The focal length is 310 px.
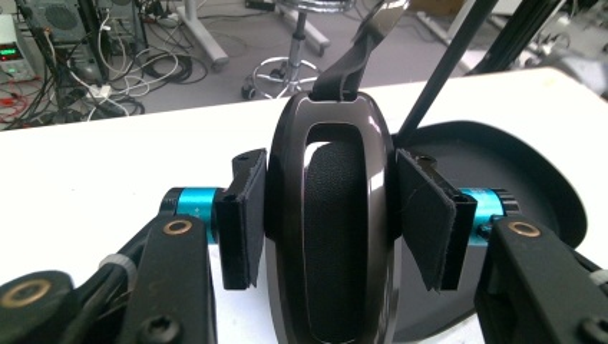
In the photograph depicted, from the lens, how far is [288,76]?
1260mm

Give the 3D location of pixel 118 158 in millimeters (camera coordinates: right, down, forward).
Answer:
(-155, -12, 258)

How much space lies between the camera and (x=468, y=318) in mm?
225

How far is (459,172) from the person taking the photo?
32.3cm

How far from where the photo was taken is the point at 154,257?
63 mm

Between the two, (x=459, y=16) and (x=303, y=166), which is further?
(x=459, y=16)

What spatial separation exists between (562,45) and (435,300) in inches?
123.35

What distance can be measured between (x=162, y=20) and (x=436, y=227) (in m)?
1.827

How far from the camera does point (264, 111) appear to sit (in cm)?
33.6

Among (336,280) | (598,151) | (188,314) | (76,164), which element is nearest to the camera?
(188,314)

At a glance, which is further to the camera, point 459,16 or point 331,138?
point 459,16

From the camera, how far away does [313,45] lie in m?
1.716

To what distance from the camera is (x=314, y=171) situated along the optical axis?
106mm

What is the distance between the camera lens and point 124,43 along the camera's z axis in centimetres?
128.5

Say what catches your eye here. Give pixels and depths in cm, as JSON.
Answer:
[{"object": "glossy dark headphone earcup", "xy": [330, 237], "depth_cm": 9.9}]

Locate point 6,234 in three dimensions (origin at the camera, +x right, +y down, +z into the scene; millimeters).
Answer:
(-197, 41, 205)

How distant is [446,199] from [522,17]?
1.422m

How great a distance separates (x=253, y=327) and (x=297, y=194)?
13.5cm
